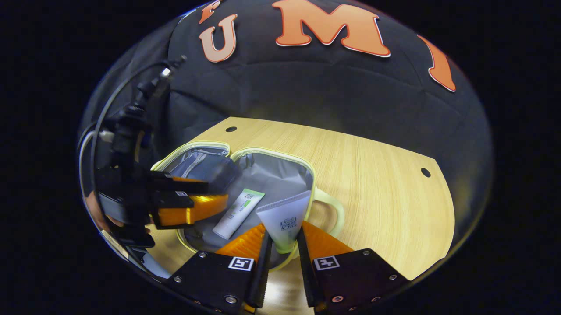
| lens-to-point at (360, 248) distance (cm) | 20.0 |
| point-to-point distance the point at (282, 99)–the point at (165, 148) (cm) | 85.0 |
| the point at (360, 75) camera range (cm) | 31.0 |
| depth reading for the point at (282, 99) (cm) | 50.3 |
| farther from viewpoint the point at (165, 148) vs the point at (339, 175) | point at (165, 148) |
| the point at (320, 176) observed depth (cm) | 36.4 |
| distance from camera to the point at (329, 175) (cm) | 36.3 |
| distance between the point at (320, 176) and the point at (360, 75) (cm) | 38.5 |
